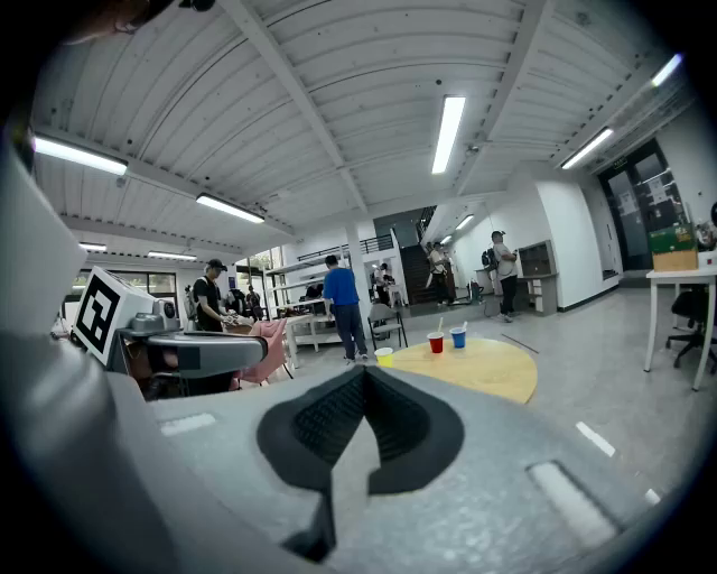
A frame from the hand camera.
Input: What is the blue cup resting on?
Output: The blue cup is on the light wooden table.
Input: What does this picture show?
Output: A wide fisheye view from a gripper shows a bright indoor workspace with several people, tables, chairs and a round wooden table holding colourful cups.
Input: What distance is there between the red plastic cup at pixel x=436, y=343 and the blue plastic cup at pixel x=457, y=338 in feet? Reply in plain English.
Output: Between the red plastic cup at pixel x=436, y=343 and the blue plastic cup at pixel x=457, y=338, the distance is 0.3 ft.
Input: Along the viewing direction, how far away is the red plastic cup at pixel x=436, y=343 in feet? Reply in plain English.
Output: The estimated depth of the red plastic cup at pixel x=436, y=343 from the camera is 2.3 ft.
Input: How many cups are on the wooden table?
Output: There are three cups on the wooden table.
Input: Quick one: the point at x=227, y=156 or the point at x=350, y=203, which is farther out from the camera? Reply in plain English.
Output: Of the point at x=350, y=203 and the point at x=227, y=156, the one with the larger depth is the point at x=350, y=203.
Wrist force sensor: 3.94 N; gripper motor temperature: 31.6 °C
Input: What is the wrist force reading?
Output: The wrist force sensor reads 3.94 N.
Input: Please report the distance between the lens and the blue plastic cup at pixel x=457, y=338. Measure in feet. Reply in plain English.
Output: The scene depth at the blue plastic cup at pixel x=457, y=338 is 2.3 ft.
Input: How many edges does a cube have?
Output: Twelve edges
